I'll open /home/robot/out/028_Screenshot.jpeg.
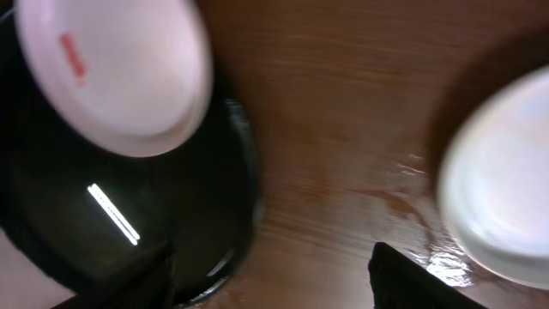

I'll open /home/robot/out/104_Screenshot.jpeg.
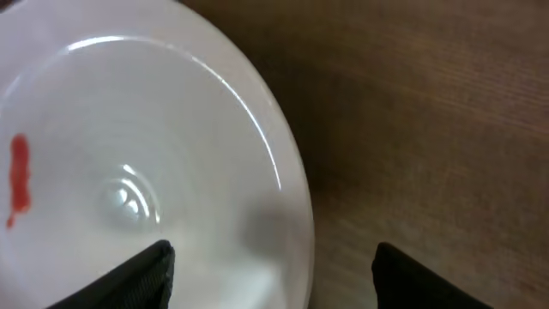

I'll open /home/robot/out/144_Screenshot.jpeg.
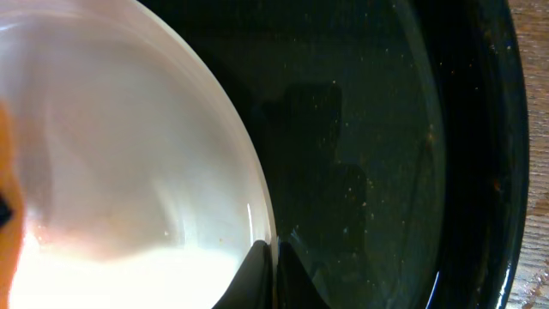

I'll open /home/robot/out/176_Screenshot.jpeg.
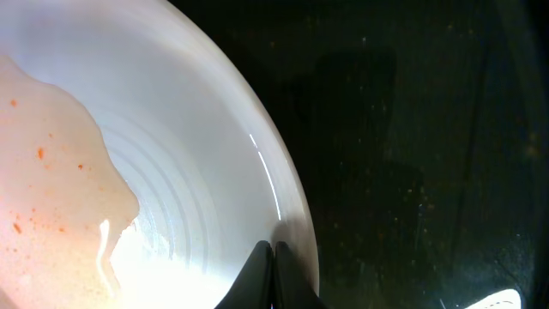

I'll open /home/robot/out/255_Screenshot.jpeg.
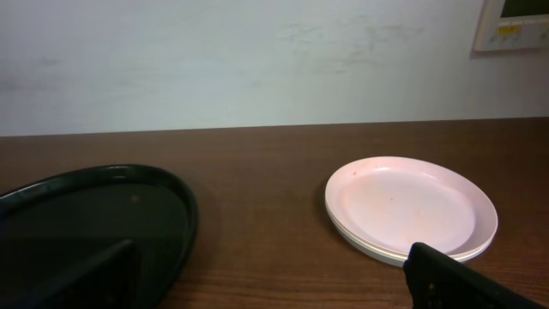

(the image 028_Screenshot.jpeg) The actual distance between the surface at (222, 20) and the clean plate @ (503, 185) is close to 11 inches.
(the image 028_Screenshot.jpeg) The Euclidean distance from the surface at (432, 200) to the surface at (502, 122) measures 3 inches.
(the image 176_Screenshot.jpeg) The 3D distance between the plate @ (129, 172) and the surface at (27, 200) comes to 2 inches.
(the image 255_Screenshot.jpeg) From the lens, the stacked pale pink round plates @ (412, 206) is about 14 inches away.
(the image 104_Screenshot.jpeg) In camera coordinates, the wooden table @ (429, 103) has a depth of 5 inches.
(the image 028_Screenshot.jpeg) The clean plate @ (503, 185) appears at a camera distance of 9 inches.
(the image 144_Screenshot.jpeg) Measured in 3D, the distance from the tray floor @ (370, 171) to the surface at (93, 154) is 4 inches.
